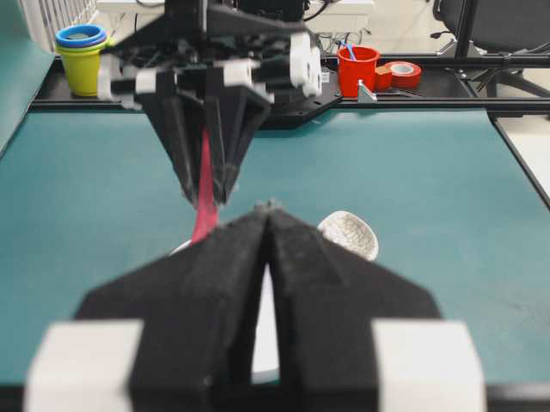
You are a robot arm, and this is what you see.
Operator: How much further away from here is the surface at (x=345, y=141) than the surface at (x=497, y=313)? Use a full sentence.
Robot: Along the optical axis, the surface at (x=345, y=141) is offset behind the surface at (x=497, y=313) by 23.6 centimeters.
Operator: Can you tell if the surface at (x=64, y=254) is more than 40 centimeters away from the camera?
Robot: yes
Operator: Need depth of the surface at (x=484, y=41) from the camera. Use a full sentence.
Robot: Measured from the camera, the surface at (x=484, y=41) is 170.4 centimeters away.
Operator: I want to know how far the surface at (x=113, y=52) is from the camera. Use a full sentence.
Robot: In this image, the depth of the surface at (x=113, y=52) is roughly 30.8 centimeters.
